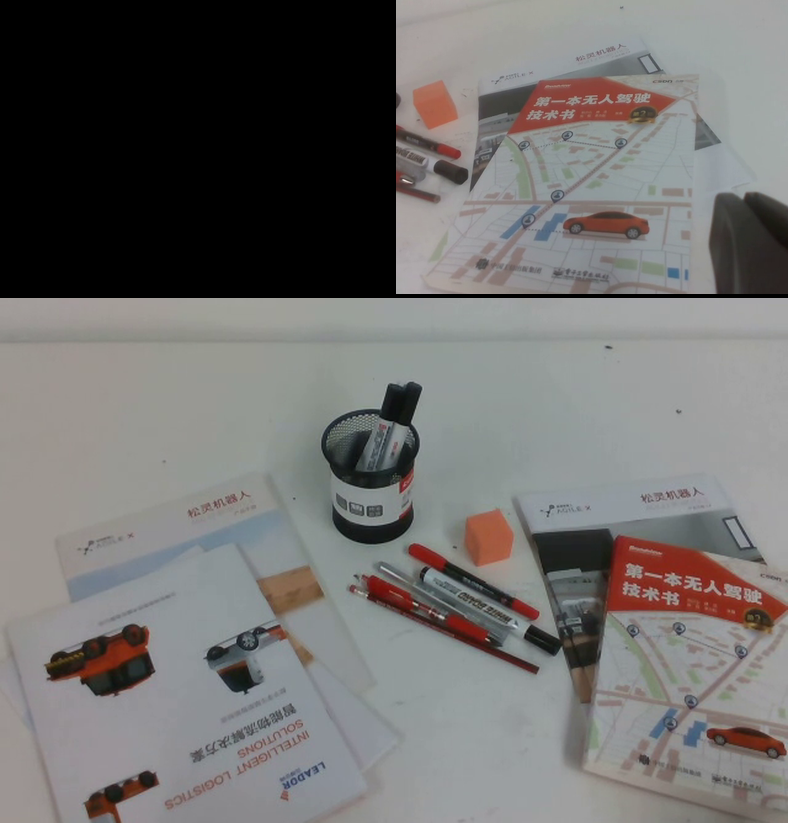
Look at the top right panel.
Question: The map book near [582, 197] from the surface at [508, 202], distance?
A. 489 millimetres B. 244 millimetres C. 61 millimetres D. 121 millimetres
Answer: C. 61 millimetres

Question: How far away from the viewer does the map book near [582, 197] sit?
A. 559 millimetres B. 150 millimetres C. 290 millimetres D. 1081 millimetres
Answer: C. 290 millimetres

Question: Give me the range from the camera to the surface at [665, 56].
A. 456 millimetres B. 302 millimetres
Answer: A. 456 millimetres

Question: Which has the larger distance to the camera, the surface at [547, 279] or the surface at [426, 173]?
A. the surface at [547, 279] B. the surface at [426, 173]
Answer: B. the surface at [426, 173]

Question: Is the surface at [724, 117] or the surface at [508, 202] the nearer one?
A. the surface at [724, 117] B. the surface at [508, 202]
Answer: B. the surface at [508, 202]

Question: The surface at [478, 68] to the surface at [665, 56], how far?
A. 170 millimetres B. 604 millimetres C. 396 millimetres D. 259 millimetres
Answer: D. 259 millimetres

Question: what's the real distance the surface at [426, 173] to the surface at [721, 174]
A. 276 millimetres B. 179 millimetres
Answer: A. 276 millimetres

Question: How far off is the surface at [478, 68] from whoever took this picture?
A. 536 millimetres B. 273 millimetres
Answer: A. 536 millimetres

